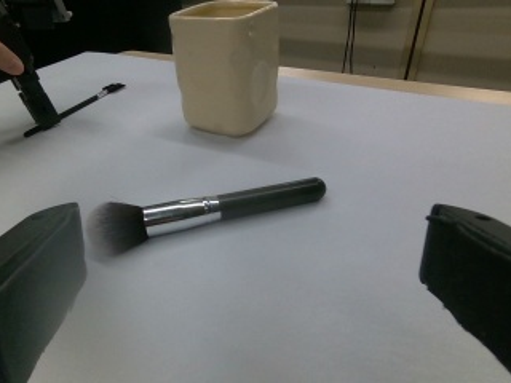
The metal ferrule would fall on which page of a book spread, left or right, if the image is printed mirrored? Right
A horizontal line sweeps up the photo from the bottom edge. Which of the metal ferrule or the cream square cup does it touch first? The metal ferrule
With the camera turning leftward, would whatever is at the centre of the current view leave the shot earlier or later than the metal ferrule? Earlier
